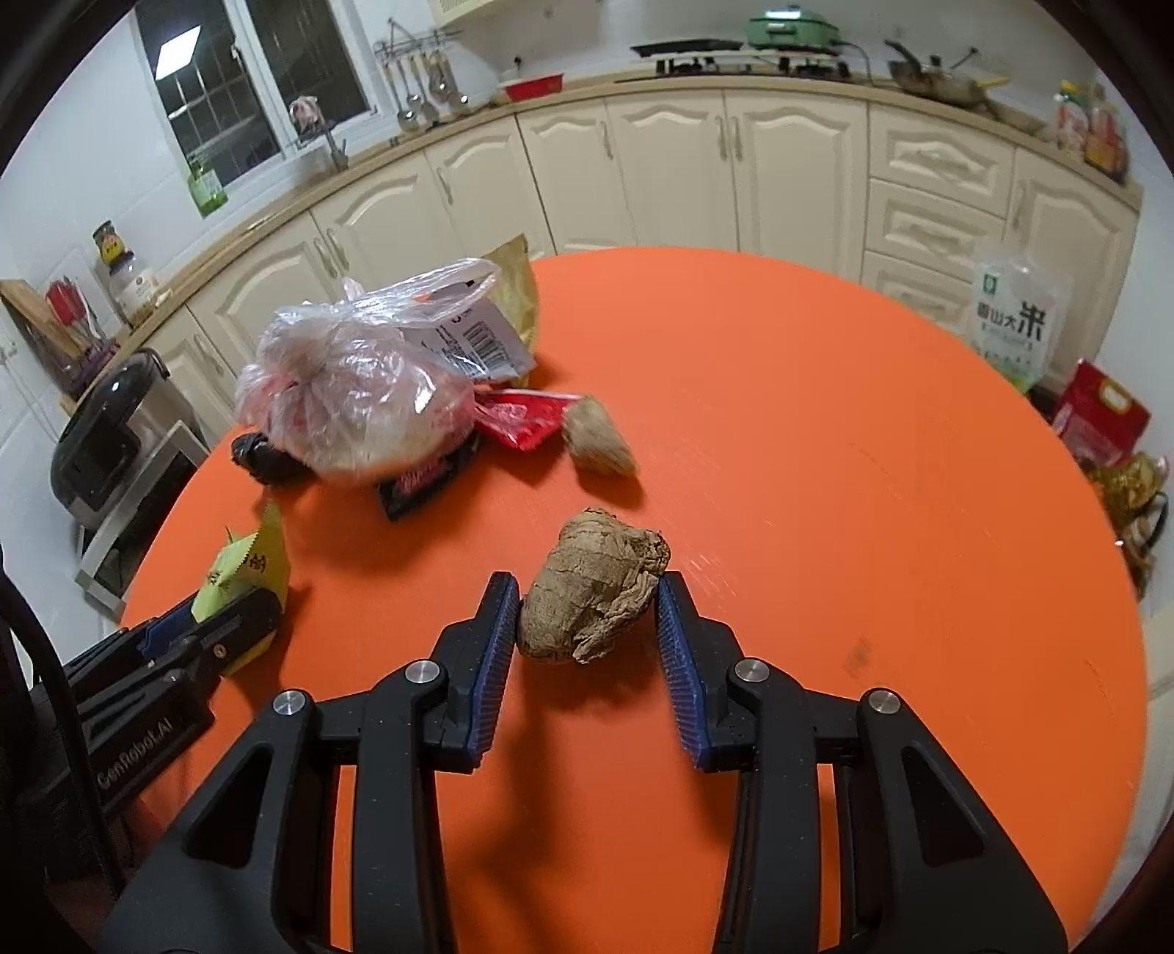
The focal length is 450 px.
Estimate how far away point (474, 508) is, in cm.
17.7
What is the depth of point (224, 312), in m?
0.861
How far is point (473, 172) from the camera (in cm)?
128.5
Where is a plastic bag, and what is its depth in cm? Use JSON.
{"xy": [353, 390], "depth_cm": 15.1}
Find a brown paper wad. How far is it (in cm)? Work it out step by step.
Location: (595, 591)
Edge pixels: (560, 662), (622, 521)
Apparent size = sqrt((622 - 560)^2 + (662 - 521)^2) = 154 px
Physical size: about 4.0 cm
Distance from the camera = focal length * physical size / apparent size = 450 * 4.0 / 154 = 11.7 cm
